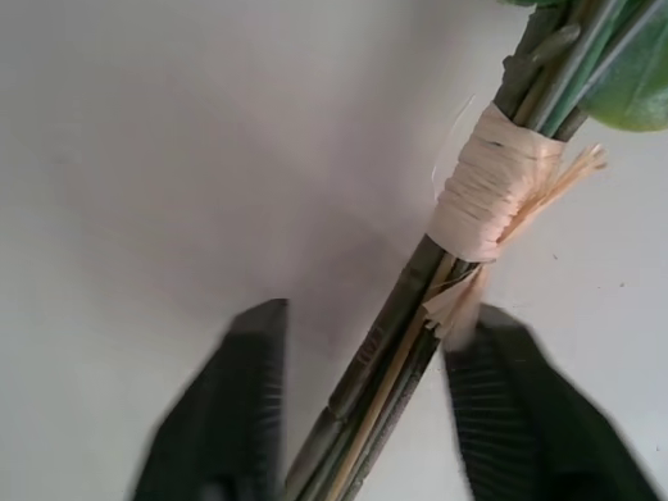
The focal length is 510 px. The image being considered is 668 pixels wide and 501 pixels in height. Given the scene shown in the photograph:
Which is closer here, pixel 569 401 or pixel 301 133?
pixel 569 401

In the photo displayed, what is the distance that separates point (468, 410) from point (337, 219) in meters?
0.045

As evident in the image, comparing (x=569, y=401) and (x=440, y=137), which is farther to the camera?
(x=440, y=137)

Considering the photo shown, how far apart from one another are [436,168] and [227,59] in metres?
0.046

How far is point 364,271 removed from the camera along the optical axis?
108 millimetres

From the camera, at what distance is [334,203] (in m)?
0.105

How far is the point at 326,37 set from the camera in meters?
0.096

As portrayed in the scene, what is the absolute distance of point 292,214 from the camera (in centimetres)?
10.6

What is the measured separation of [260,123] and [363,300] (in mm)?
42

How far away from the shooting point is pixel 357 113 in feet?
0.328

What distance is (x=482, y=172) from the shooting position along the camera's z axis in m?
0.079

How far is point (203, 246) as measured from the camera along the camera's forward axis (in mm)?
107

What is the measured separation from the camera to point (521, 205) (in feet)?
0.261

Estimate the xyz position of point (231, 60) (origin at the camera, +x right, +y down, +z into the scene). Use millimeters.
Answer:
(-20, -36, 98)

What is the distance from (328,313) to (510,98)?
0.184 feet

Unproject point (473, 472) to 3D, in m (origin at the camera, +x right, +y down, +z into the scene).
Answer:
(0.023, 0.036, 0.081)
